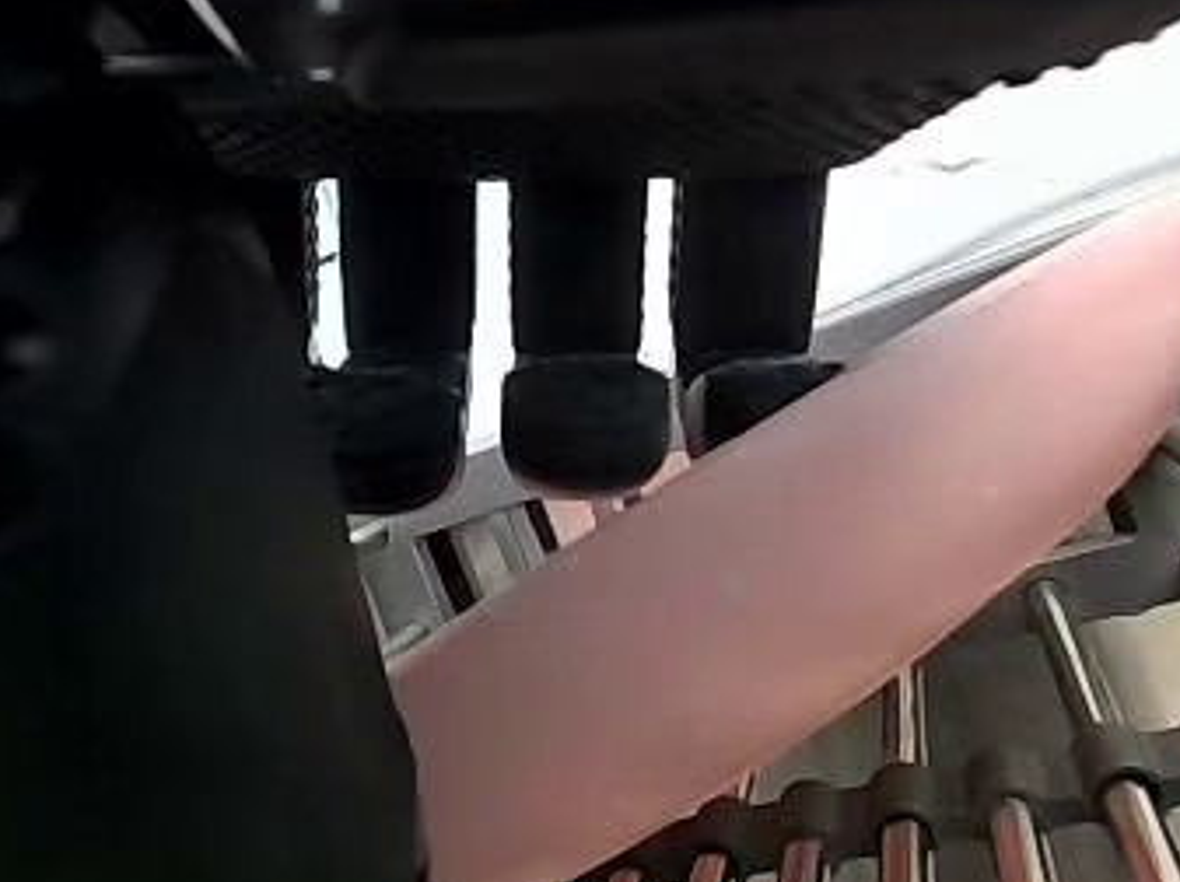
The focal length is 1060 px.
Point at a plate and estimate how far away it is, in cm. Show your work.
Location: (845, 575)
Edge pixels: (739, 443), (891, 678)
Size in the image = √((891 - 739)² + (678 - 443)²) = 280 px
True size ≈ 2.7 cm
Distance from the camera = focal length · true size / size in the image = 1060 · 2.7 / 280 = 10.2 cm
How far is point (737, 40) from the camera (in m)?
0.062
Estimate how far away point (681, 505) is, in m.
0.098
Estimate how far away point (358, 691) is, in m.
0.071
